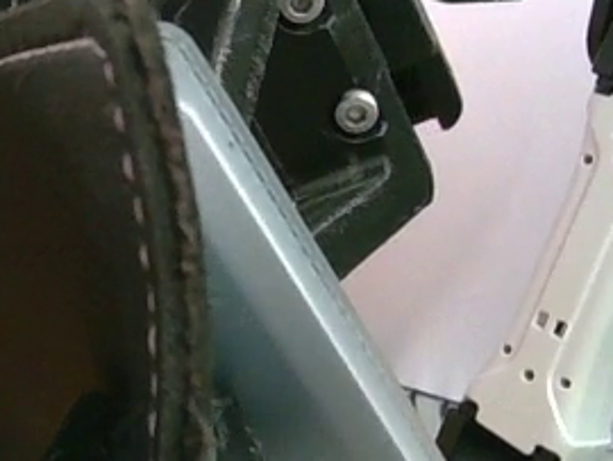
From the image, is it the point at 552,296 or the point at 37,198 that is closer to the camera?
the point at 37,198

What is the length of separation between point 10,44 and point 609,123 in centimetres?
43.1

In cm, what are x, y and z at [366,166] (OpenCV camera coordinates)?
(0.9, -1.1, 14.8)

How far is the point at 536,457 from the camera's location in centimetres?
48.9

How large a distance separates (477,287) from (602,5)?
40.8 cm

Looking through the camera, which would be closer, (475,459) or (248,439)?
(248,439)

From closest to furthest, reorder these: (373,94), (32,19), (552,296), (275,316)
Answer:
(32,19) → (275,316) → (373,94) → (552,296)

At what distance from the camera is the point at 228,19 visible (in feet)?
0.390

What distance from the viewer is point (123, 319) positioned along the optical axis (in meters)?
0.081

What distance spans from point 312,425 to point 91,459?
30 mm

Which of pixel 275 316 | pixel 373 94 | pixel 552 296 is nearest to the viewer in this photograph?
pixel 275 316

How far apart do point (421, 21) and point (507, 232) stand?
26.19 inches

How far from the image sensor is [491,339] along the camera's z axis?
2.790 ft

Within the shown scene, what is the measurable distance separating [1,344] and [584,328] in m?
0.428

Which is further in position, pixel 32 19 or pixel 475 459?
pixel 475 459

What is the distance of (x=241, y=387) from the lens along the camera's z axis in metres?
0.095

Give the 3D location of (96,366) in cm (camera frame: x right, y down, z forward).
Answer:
(-2.1, 1.3, 8.7)

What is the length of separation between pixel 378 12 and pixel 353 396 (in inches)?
3.51

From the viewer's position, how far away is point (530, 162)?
2.612 feet

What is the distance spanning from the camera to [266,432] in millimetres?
99

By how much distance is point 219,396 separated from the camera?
3.74 inches

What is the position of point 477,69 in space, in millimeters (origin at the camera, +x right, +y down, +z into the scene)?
(142, -137, 772)

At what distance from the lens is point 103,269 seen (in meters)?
0.081
